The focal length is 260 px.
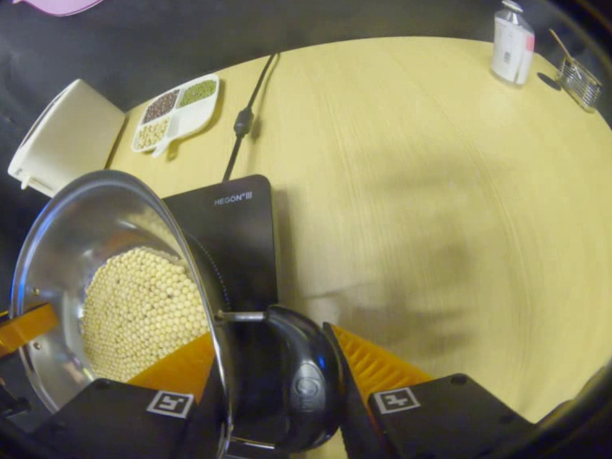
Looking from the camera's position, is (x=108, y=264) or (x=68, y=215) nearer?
(x=68, y=215)

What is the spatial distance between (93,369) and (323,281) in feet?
0.889

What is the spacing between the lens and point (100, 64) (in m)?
0.251

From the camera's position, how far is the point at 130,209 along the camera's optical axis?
172mm

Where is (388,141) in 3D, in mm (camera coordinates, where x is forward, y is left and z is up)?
(243, -87, 101)

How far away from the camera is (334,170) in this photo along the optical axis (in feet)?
0.800

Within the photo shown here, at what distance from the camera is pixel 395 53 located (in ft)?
0.982

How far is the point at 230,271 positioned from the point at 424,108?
285 millimetres

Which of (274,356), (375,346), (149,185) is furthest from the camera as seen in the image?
(149,185)

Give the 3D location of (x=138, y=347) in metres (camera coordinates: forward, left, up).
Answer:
(0.164, 0.138, -0.117)

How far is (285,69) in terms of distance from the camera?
33.1 centimetres

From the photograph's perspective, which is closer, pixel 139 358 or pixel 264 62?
pixel 139 358

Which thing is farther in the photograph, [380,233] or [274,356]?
[380,233]

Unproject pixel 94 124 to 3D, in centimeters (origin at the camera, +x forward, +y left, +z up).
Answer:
(30.4, 36.8, 21.3)

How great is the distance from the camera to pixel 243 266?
0.554 feet

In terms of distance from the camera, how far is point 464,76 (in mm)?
256

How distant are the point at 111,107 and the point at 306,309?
53.1 centimetres

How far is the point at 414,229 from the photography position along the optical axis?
0.207 meters

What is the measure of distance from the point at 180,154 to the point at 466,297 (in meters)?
0.370

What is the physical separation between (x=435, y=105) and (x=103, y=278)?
0.427 meters

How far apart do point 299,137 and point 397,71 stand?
19.6 centimetres

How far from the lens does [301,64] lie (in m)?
0.328

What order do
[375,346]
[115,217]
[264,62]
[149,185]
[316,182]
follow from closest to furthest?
[375,346] < [115,217] < [316,182] < [149,185] < [264,62]
